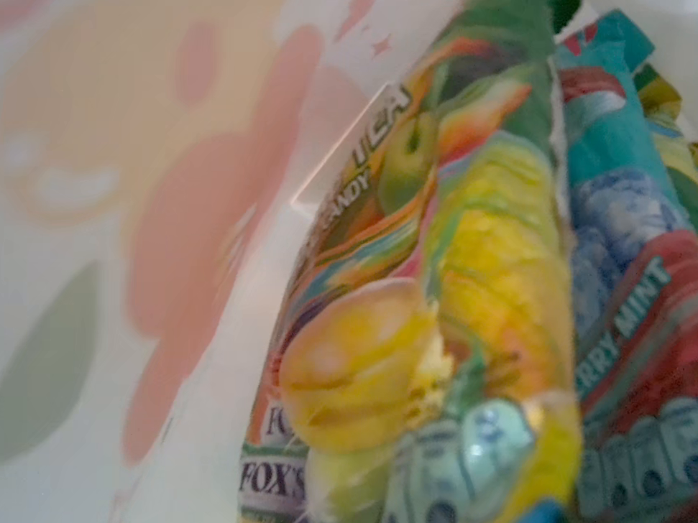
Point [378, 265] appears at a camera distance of 10.2 centimeters.
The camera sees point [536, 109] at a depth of 8.5 centimeters.
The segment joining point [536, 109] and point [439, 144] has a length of 1.9 centimeters.
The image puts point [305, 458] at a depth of 10.3 centimeters.
